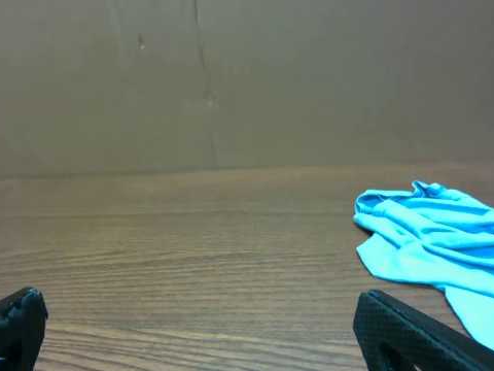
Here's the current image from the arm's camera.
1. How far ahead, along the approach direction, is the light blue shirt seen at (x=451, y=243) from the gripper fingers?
~22.0 cm
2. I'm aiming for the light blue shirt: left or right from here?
right
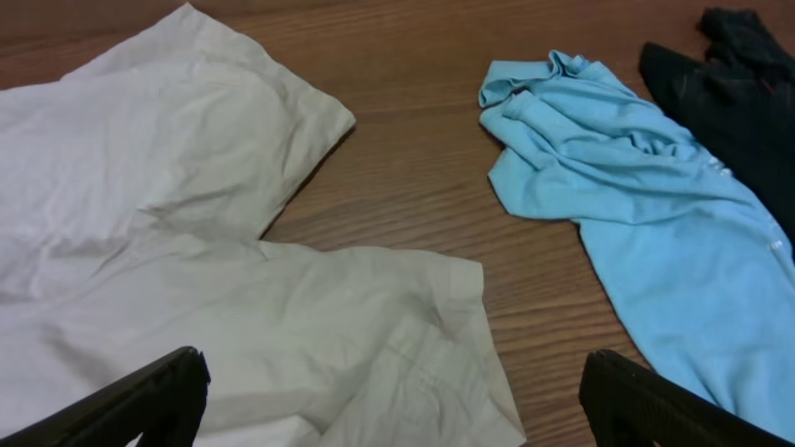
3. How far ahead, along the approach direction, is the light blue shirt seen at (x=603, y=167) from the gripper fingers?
~27.5 cm
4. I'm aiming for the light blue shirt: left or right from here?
right
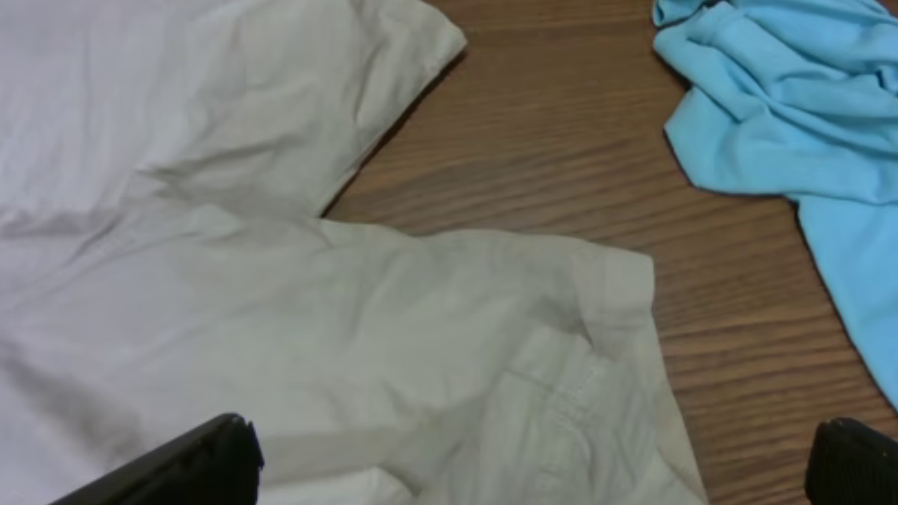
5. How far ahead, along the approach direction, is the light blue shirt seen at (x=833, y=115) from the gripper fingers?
~27.9 cm
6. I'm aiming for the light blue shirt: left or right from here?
right
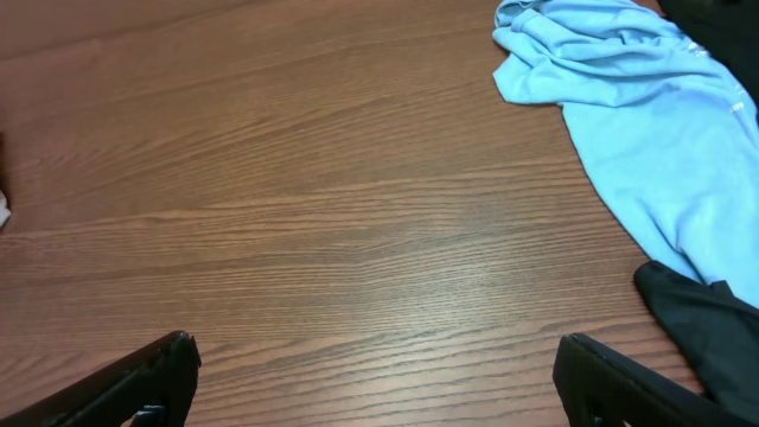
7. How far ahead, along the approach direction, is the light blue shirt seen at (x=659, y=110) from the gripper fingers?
~31.5 cm
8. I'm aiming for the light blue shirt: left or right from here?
right
